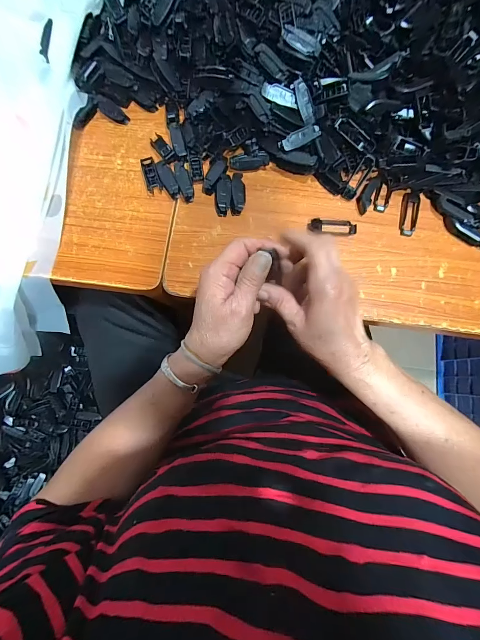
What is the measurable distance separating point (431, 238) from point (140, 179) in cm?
37.6

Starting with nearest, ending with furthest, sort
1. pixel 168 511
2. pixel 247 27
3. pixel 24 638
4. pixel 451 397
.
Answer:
1. pixel 24 638
2. pixel 168 511
3. pixel 247 27
4. pixel 451 397

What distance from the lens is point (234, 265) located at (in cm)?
28.3

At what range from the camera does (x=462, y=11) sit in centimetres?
37.8

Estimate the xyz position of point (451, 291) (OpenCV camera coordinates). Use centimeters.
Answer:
(25.2, -3.4, 36.5)

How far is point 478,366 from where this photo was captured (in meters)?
0.76

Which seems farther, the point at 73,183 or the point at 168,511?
the point at 73,183

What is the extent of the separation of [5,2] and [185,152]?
0.937ft

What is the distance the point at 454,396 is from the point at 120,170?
3.148 feet

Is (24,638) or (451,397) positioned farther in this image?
(451,397)

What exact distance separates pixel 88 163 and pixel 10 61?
5.70 inches

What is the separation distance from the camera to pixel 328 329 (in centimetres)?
27.7

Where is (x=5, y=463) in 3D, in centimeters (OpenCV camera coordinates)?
(-51.0, 31.2, 66.7)

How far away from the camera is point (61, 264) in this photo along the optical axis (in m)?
0.39

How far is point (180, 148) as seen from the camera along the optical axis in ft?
1.27

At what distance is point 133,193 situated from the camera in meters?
0.40

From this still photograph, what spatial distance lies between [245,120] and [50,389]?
62.8 cm

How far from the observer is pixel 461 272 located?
368mm

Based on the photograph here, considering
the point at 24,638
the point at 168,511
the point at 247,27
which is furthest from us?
the point at 247,27

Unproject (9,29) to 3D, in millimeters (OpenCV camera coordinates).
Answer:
(-287, -363, 382)

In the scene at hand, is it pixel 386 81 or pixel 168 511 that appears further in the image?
pixel 386 81

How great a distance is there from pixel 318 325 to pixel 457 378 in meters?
0.78

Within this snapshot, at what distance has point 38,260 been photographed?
38.9 cm
